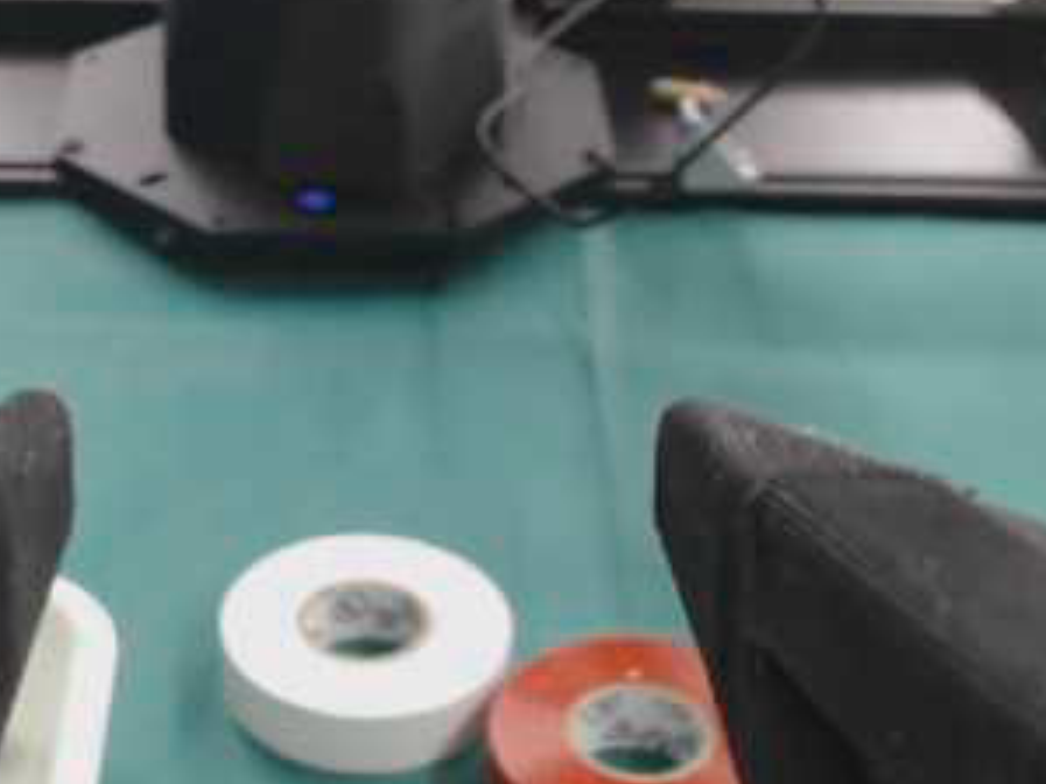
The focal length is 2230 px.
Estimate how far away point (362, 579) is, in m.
0.604
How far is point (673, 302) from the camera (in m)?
0.769
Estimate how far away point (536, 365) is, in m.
0.732
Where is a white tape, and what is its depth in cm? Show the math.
Pixel: (372, 645)
Edge pixels: (225, 654), (509, 654)
Apparent size = 509 - 225 = 284 px
Actual size ≈ 7.3 cm
Distance = focal length × actual size / apparent size = 2230 × 7.3 / 284 = 57.3 cm
